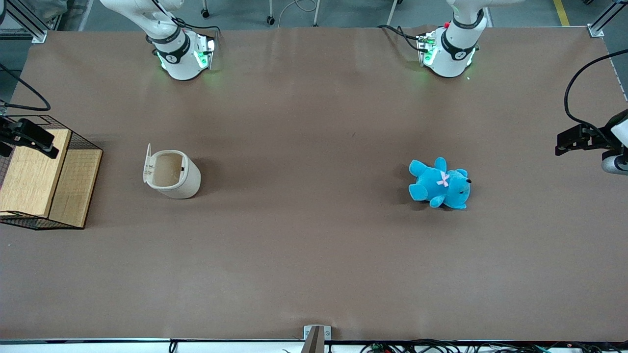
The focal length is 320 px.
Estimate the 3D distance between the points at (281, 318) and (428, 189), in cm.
60.6
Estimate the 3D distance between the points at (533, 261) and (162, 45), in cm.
144.2
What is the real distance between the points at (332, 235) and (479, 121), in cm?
69.9
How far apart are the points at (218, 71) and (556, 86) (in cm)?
133.0
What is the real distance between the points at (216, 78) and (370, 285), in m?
0.967
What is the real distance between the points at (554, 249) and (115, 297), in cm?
139.7
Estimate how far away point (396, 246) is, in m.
1.046
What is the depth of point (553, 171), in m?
1.129
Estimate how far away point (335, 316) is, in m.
0.966
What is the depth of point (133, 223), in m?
1.093
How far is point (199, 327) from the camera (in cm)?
97.3
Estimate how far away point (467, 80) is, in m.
1.258
